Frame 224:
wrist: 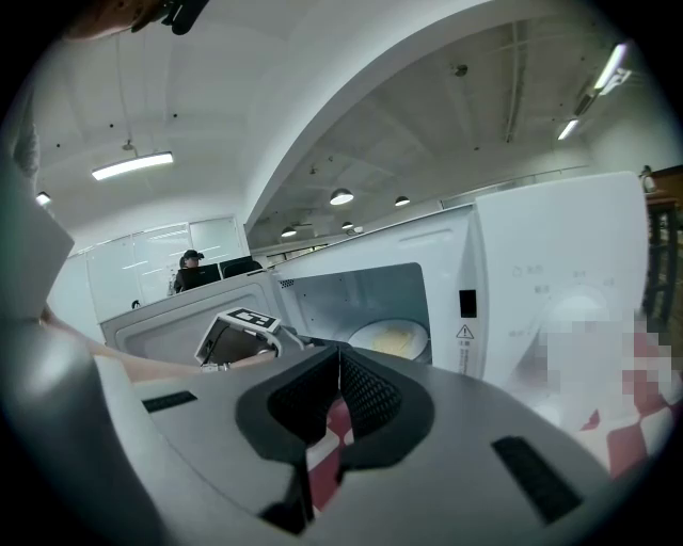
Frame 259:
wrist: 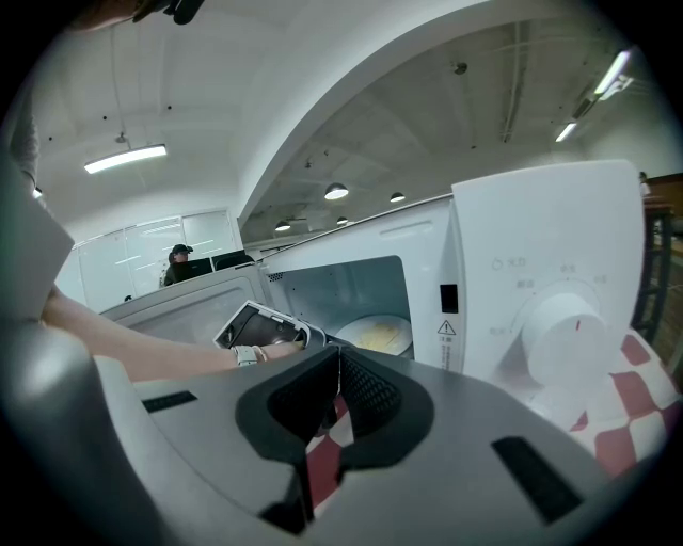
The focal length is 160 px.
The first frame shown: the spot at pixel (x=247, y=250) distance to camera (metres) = 3.11
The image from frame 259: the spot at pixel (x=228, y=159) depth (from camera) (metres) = 2.47
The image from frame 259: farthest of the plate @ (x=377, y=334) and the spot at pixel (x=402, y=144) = spot at pixel (x=402, y=144)
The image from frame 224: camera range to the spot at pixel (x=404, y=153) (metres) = 3.27
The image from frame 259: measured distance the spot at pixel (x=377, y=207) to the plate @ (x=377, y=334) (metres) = 5.67
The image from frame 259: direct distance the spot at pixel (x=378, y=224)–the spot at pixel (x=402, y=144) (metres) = 4.35
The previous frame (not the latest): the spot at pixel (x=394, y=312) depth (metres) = 0.44
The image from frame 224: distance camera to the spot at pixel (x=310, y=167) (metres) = 3.23
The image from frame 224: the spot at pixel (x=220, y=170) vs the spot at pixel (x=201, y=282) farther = spot at pixel (x=220, y=170)
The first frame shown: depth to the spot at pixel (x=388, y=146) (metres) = 3.00
